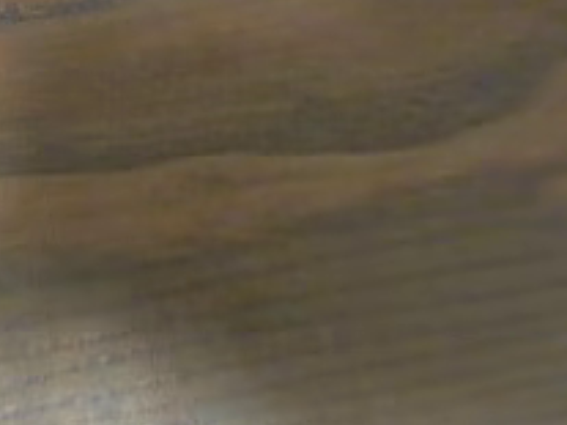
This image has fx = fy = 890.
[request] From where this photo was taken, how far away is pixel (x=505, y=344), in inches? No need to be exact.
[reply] about 6 inches
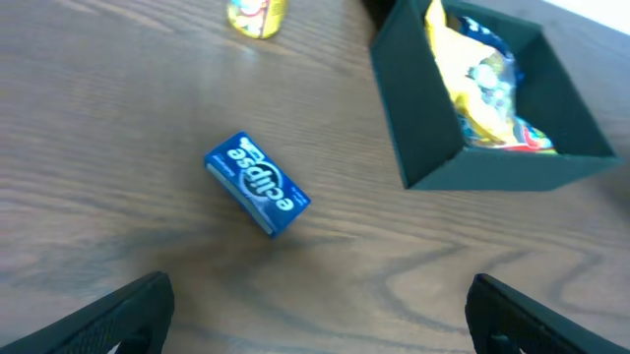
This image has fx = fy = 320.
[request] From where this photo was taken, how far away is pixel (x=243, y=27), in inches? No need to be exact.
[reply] about 12 inches
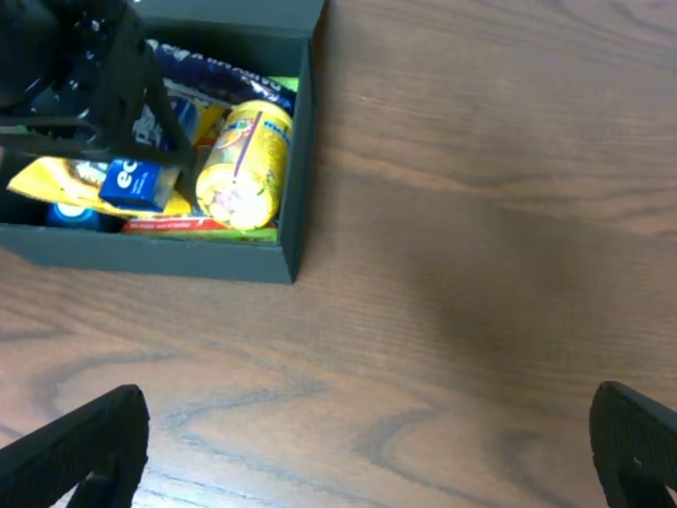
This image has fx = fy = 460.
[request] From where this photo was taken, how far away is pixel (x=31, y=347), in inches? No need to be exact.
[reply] about 14 inches
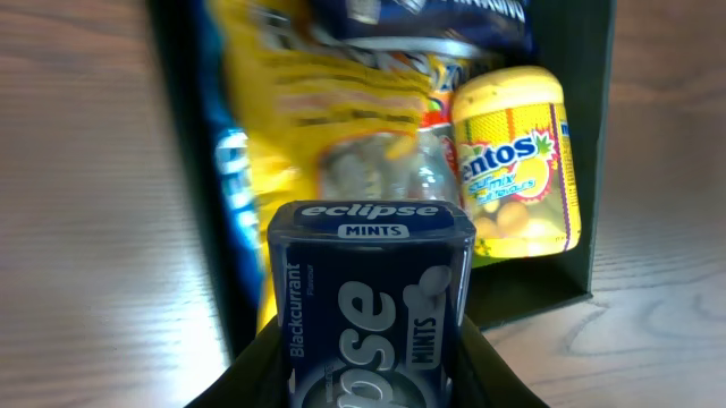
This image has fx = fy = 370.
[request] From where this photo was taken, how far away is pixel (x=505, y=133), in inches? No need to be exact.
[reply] about 7 inches
